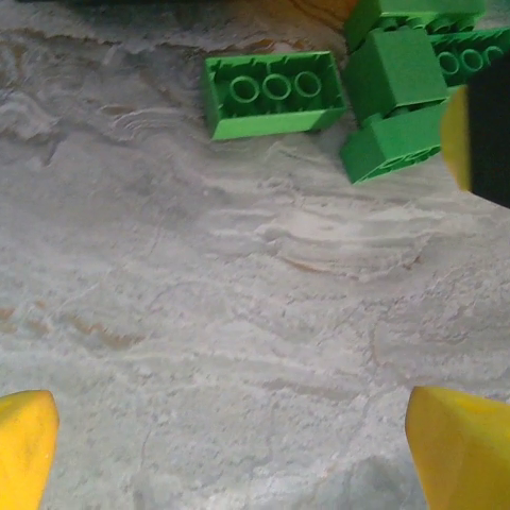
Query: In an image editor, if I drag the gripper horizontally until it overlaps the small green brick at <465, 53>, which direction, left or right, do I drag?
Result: right
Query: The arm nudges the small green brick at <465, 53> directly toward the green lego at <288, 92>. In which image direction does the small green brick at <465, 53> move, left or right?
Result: left
